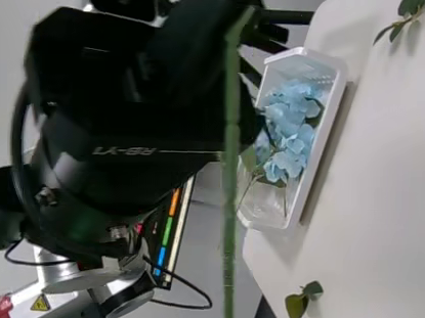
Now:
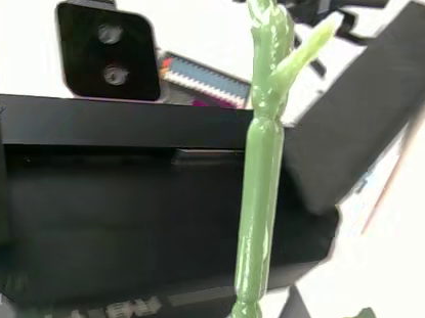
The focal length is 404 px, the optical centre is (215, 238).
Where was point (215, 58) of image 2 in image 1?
hidden
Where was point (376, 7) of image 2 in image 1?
[304, 23]
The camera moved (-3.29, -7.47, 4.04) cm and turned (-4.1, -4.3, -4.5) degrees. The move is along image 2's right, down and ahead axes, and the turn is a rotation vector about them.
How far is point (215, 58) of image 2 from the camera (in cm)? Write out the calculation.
In image 1: hidden, so can't triangulate
Depth ≈ 226.3 cm
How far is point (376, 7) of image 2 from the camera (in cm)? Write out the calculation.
In image 1: (304, 23)
Lens distortion: small
Corrected for the turn = (304, 23) rotated by (4.1, 4.3, 4.5) degrees = (360, -11)
Shift in y = -11 - 7 = -18 px
Pixels from centre = -11 - 238 = -249 px
Depth = (focal length · move down - pixels from centre · move ahead) / shift = (404 · (-7.47) - (-249) · 4.04) / (-18) = (-3017.88 - (-1005.96)) / (-18) = -2011.92 / (-18) = 111.8 cm
